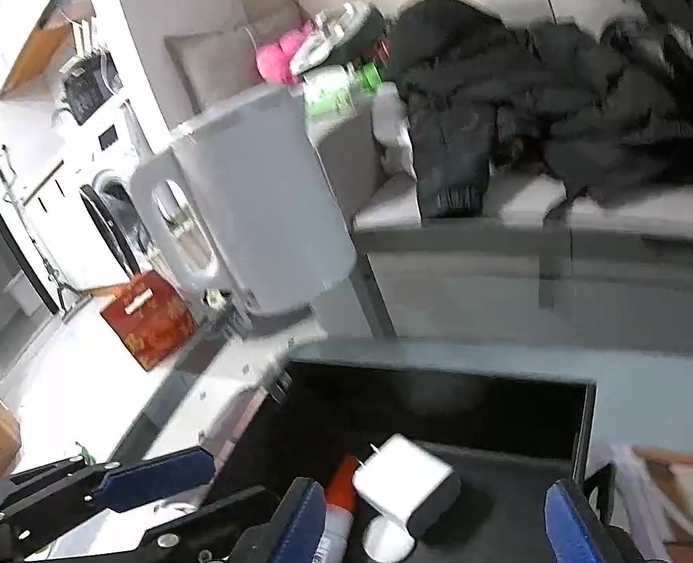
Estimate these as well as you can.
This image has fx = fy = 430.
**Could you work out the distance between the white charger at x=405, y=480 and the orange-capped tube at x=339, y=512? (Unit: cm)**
4.5

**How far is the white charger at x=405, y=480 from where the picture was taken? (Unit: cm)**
20.4

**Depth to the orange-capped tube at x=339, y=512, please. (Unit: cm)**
21.5

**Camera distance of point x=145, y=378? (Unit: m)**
1.415

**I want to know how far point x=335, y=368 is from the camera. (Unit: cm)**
23.6

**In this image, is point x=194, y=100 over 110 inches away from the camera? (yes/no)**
no

